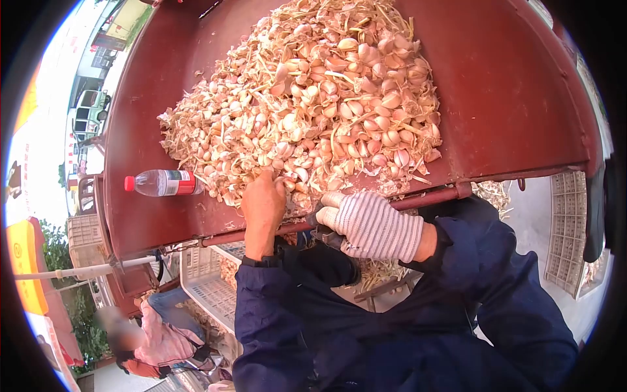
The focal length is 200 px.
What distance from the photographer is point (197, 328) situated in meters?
0.95

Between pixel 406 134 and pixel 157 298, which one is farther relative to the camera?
pixel 157 298

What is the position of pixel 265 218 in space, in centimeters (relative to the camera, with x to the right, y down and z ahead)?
(-6.9, 2.3, 29.5)

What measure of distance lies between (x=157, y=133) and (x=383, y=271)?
2.891 feet

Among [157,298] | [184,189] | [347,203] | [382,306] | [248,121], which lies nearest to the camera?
[347,203]

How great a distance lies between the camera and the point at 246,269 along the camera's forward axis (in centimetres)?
26.5

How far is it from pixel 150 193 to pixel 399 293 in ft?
2.85

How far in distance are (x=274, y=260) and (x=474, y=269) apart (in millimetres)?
281

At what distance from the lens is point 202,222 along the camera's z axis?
1.642 feet

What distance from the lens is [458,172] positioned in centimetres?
25.4

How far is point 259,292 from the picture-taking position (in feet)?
0.84

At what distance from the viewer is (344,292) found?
0.77m

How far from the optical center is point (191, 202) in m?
0.49

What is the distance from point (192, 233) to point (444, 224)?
1.866 feet

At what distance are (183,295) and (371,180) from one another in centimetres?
125.0

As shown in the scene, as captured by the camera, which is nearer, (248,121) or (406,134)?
(406,134)

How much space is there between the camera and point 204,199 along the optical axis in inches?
19.36

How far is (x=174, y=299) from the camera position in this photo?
0.90m

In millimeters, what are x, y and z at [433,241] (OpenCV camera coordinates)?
(147, 46, 210)

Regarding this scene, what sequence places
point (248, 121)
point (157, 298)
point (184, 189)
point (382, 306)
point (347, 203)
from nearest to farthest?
point (347, 203), point (248, 121), point (184, 189), point (382, 306), point (157, 298)

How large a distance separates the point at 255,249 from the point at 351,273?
47.9 centimetres

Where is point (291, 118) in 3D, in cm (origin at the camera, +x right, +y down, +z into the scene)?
(-3.5, -14.3, 31.5)
